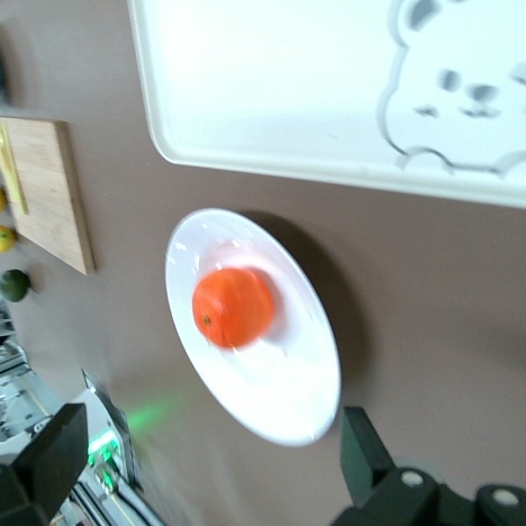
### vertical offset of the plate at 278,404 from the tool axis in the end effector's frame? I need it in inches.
Move the gripper 4.2in down.

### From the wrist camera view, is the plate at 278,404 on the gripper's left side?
no

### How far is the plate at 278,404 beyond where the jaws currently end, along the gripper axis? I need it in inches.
About 9.3in along the axis.

